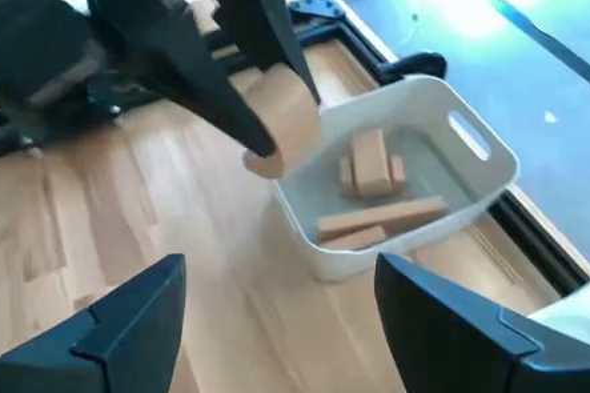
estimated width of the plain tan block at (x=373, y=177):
3.2 centimetres
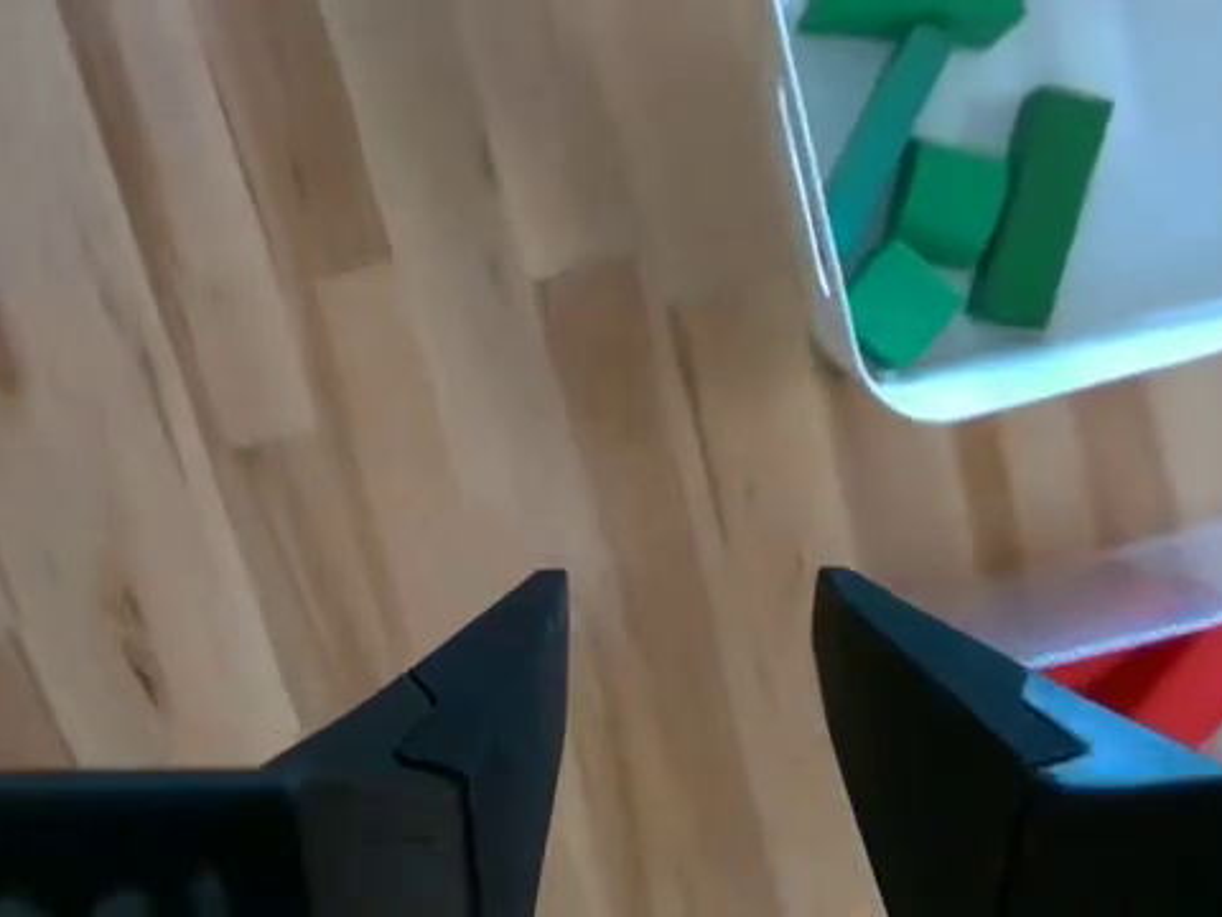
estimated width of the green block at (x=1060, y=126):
2.4 centimetres
